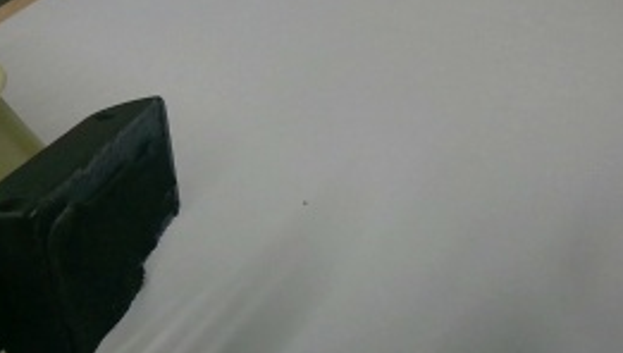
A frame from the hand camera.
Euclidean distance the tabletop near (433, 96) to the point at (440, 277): 8 centimetres
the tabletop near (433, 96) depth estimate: 20 centimetres
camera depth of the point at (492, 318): 13 centimetres
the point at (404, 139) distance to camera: 19 centimetres
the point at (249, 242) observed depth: 18 centimetres
